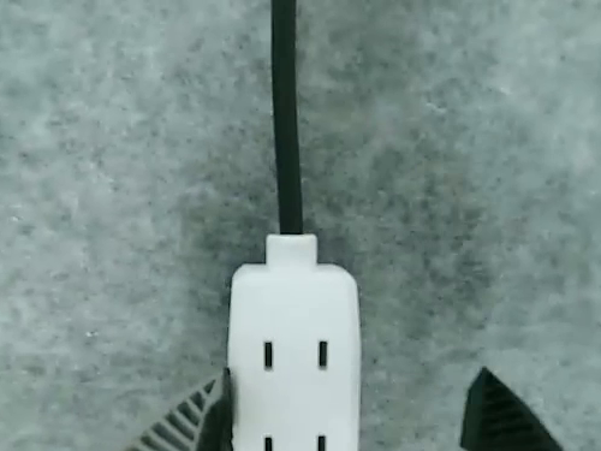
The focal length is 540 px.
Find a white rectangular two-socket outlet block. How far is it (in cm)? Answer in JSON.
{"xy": [295, 361], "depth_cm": 12.0}
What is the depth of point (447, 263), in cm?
14.3
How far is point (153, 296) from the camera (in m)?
0.133
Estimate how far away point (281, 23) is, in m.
0.122
